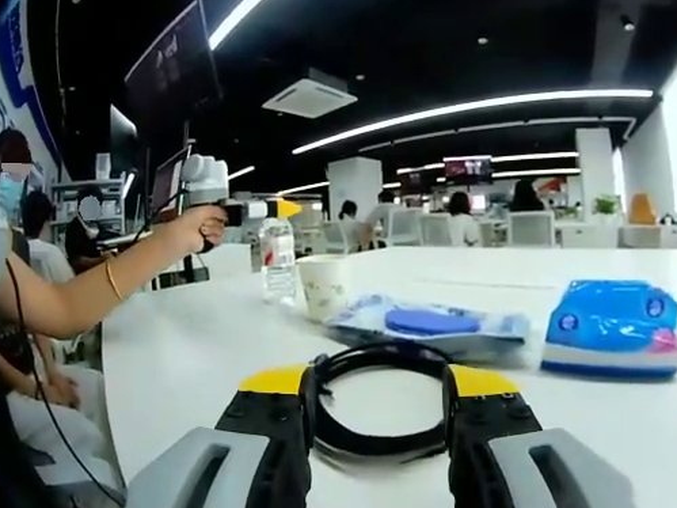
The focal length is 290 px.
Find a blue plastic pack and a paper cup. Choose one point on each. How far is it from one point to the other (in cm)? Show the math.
Blue plastic pack: pixel (611, 328), depth ≈ 16.5 cm
Paper cup: pixel (324, 273), depth ≈ 35.9 cm
Difference in the image plane ≈ 25.3 cm
Depth difference = 35.9 - 16.5 = 19.4 cm
Total distance = sqrt(difference in the image plane^2 + depth difference^2) = sqrt(25.3^2 + 19.4^2) = 31.9 cm
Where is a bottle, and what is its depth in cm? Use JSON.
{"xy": [276, 232], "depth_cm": 45.7}
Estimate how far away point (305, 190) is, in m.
5.361
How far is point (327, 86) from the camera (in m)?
3.319
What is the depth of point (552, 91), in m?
3.223
